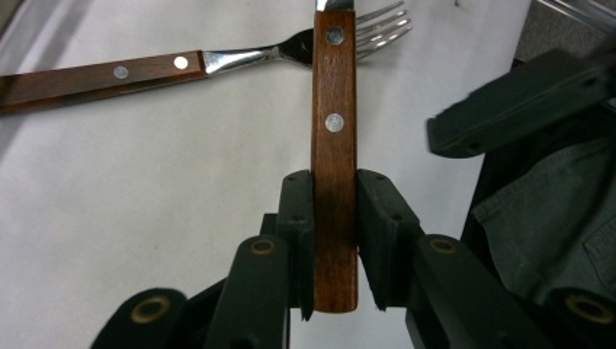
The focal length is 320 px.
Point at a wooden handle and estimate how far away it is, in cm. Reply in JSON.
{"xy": [334, 93], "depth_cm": 8.8}
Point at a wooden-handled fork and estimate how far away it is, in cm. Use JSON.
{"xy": [180, 66], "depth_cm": 14.9}
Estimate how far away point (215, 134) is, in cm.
15.7
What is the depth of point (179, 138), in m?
0.154
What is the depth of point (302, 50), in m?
0.164
